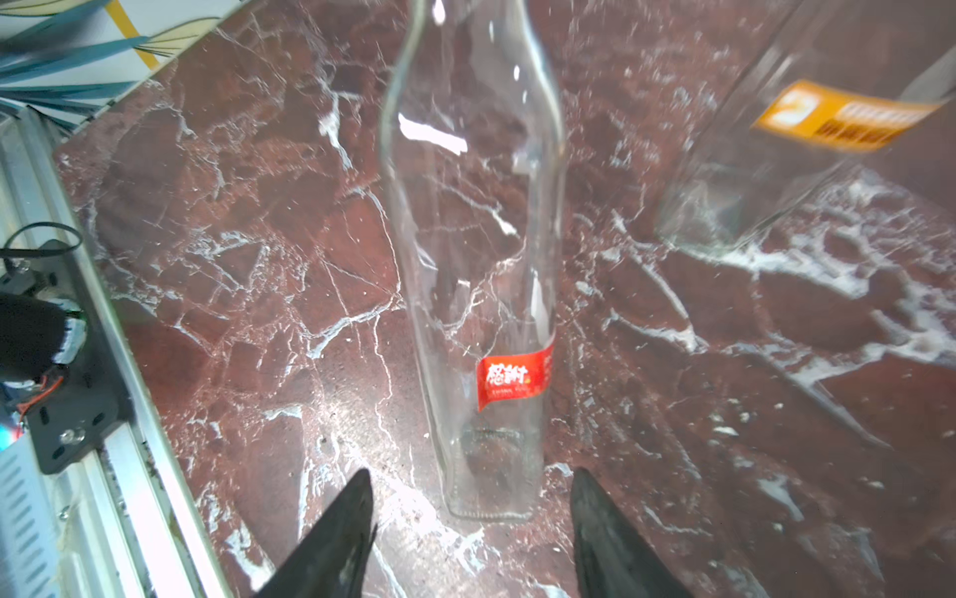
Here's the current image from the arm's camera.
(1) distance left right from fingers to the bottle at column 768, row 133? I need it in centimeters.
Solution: right 12.8
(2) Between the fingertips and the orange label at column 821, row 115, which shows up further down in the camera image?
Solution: the fingertips
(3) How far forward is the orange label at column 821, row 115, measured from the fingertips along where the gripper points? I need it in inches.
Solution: 3.3
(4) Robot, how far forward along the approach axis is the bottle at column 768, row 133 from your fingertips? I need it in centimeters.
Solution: 9.7
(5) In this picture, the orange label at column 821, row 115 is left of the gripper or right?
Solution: right
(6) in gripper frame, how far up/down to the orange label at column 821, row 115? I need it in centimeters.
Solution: up 8.8
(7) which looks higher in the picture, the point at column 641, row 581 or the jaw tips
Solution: the jaw tips
